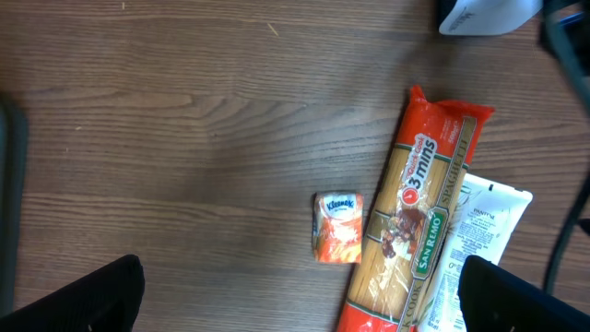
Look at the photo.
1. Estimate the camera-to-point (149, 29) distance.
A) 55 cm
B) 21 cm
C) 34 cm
C
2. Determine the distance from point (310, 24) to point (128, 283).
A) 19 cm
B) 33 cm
B
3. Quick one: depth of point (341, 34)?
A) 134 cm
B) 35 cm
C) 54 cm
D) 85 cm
B
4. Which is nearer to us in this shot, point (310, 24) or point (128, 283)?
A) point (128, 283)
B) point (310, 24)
A
